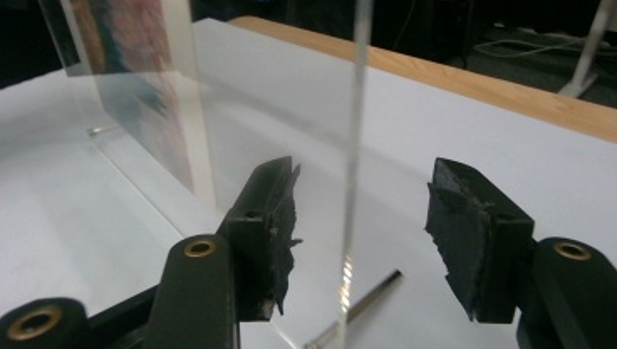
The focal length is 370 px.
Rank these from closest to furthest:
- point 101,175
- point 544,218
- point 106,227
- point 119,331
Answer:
point 119,331 → point 544,218 → point 106,227 → point 101,175

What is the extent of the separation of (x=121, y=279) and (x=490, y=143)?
0.945 ft

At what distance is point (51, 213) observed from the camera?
0.295 meters

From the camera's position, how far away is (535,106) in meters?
0.352

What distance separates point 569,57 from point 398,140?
1848mm

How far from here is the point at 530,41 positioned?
5.858ft

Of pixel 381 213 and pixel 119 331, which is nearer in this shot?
pixel 119 331

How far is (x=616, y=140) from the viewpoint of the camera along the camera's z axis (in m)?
0.301

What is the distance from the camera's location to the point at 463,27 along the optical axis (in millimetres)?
1463

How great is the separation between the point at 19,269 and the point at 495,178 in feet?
1.111

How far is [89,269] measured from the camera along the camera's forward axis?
248 millimetres

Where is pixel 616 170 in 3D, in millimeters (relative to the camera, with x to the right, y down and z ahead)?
(222, -3, 249)

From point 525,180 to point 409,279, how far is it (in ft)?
0.400

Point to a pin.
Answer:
[352, 314]

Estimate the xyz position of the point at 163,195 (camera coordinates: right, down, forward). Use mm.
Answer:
(-114, 16, 293)

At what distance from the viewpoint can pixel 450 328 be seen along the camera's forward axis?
0.186 metres

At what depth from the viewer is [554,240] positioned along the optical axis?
2.68 inches

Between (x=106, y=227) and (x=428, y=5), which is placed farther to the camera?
(x=428, y=5)
